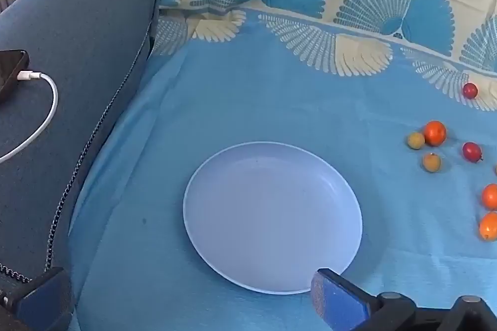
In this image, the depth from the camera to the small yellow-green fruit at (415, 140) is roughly 46.5 centimetres.
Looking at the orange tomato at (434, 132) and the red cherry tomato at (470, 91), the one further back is the red cherry tomato.
